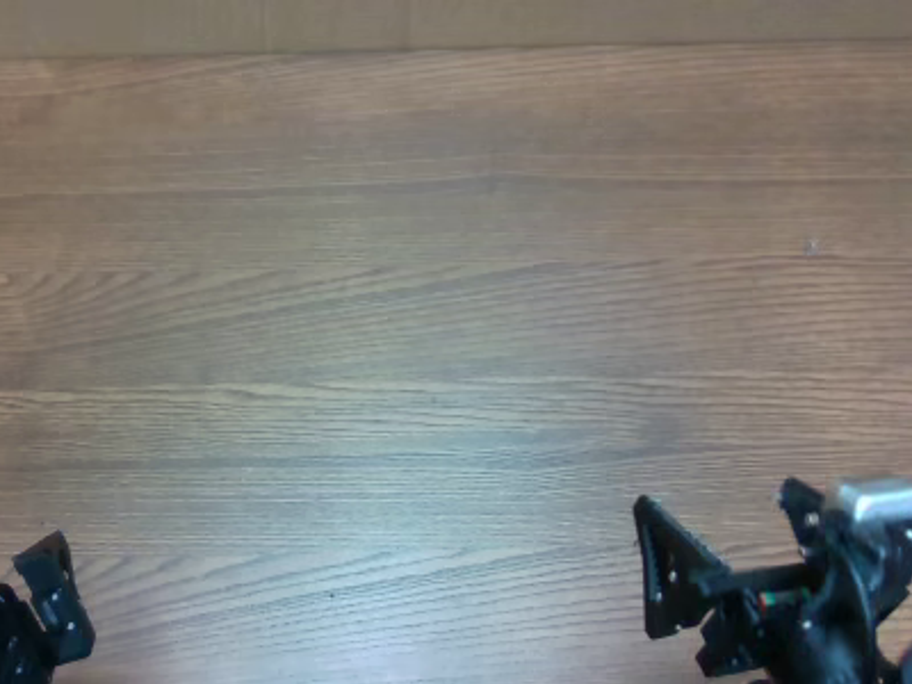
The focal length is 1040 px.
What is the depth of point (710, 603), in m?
0.558
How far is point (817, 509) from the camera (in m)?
0.618
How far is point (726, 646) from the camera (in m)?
0.554
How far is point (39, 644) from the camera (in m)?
0.576
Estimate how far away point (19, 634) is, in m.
0.557
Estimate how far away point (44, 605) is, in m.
0.574
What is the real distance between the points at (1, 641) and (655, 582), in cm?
36.9
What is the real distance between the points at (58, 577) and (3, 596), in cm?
3.6
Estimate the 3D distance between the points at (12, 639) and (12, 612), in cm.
1.8
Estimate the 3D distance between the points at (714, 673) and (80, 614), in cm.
35.4
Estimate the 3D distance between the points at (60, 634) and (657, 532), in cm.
34.4
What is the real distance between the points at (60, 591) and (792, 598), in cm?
39.0
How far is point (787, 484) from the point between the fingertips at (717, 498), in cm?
4.7
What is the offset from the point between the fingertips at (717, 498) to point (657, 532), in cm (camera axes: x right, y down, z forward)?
-4.8, 1.7, -3.5
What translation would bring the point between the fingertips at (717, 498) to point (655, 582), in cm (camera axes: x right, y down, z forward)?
-4.8, 4.6, -3.1
